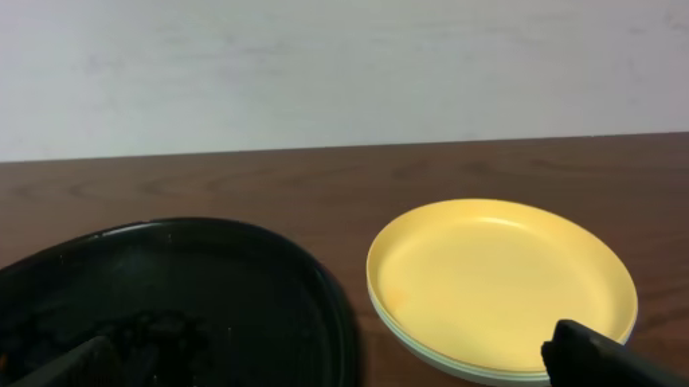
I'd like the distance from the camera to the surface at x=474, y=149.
58.2 cm
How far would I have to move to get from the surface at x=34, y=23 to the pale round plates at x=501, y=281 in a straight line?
63.9 cm
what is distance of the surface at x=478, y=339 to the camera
30.2 cm
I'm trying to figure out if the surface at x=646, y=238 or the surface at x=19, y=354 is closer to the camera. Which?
The surface at x=19, y=354
